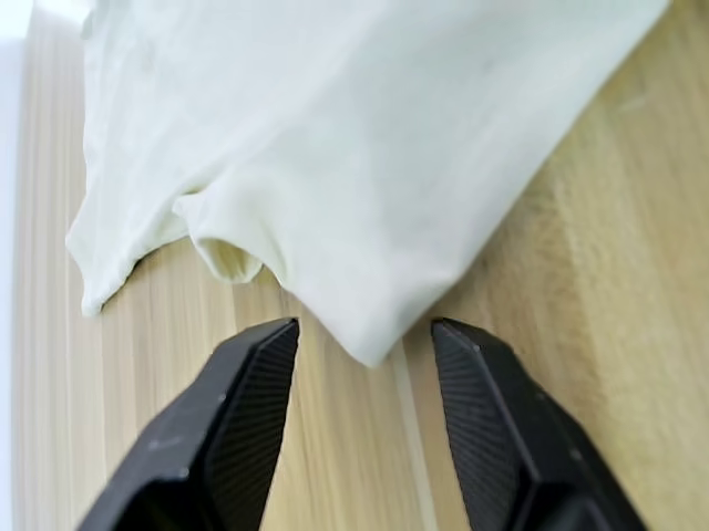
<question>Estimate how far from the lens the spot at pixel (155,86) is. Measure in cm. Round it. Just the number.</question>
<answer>21</answer>
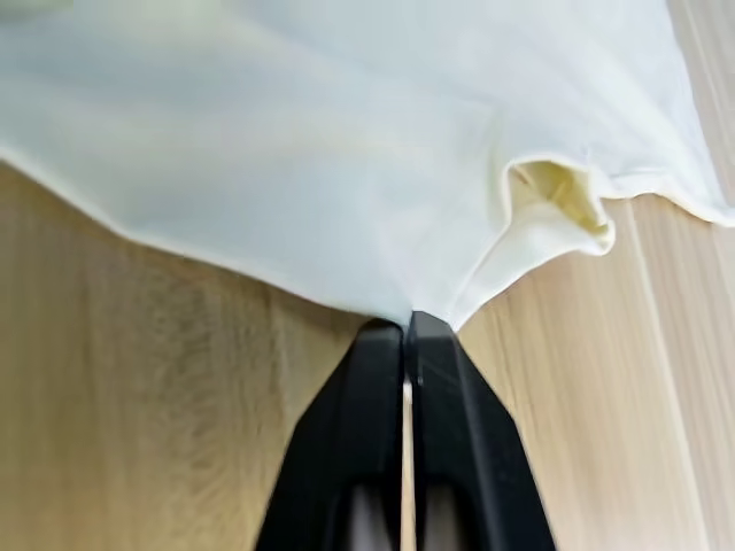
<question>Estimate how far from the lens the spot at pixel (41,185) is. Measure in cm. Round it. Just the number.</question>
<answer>8</answer>
